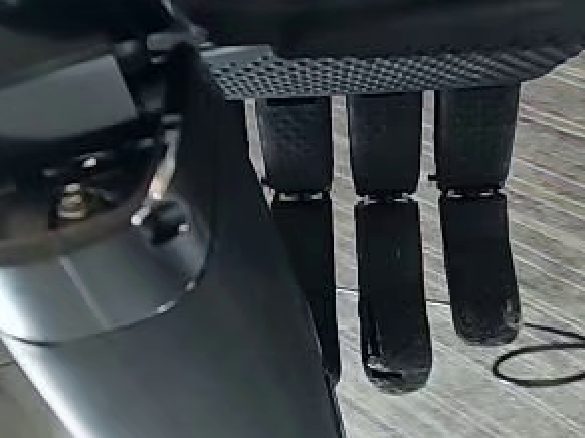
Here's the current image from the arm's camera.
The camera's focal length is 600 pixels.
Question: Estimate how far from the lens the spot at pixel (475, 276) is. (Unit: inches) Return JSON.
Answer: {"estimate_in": 5.6}

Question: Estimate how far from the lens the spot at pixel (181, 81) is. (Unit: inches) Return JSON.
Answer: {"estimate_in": 2.6}

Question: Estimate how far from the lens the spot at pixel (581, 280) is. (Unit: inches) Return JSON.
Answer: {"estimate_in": 25.0}

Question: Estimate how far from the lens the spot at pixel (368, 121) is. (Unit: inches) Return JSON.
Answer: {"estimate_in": 5.3}

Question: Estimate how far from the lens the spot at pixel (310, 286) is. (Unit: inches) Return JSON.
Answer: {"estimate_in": 5.5}

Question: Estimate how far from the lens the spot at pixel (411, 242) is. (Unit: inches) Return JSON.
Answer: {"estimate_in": 5.8}

